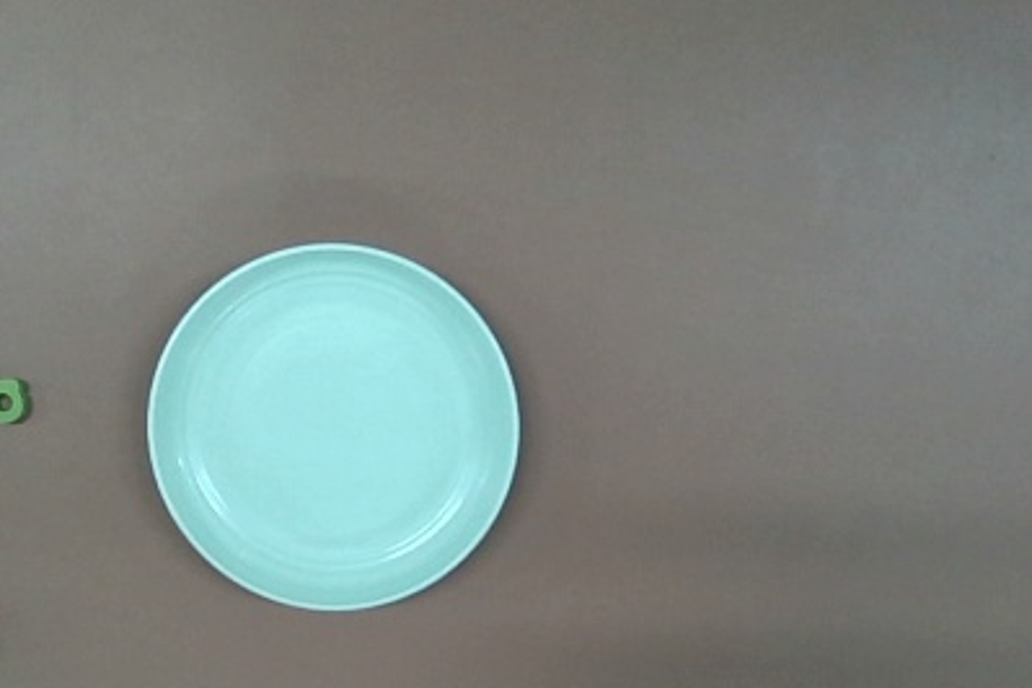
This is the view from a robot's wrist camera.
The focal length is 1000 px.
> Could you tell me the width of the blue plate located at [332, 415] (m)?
0.199 metres
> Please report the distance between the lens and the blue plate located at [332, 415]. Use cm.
55.7 centimetres
